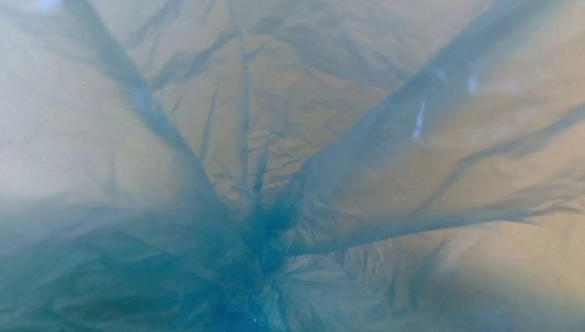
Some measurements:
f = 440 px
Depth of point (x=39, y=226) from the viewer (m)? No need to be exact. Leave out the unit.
0.15
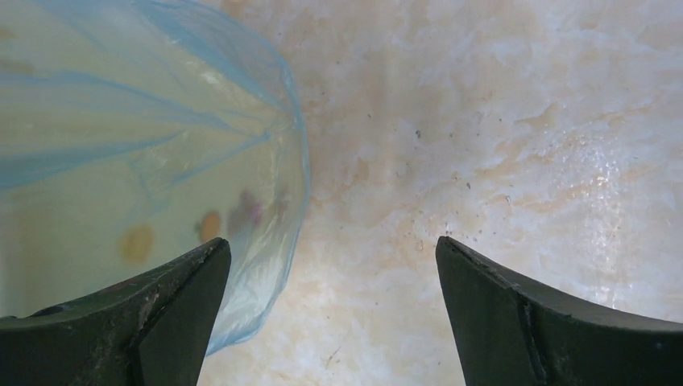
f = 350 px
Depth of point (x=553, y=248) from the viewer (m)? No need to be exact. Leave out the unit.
0.25
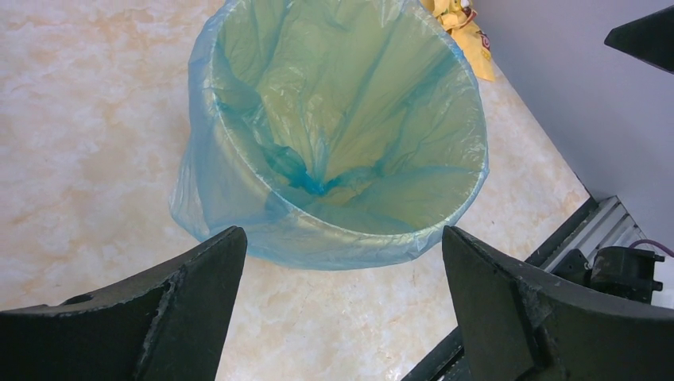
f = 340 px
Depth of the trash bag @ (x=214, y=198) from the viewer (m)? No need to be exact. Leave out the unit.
0.27
